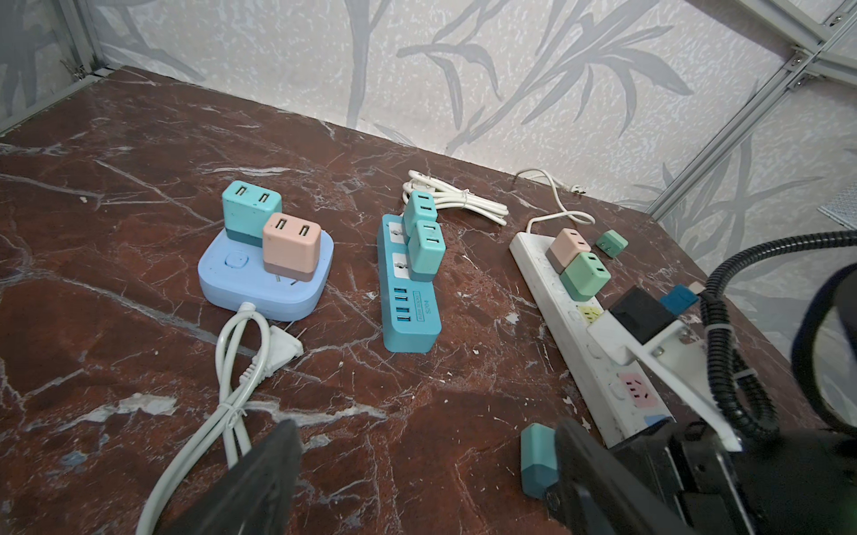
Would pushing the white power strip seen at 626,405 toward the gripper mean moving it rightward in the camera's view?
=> No.
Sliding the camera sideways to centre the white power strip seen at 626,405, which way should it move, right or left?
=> Right.
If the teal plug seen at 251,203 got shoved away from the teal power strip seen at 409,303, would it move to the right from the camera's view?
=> No.
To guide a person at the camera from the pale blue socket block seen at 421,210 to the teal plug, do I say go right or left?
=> Left.
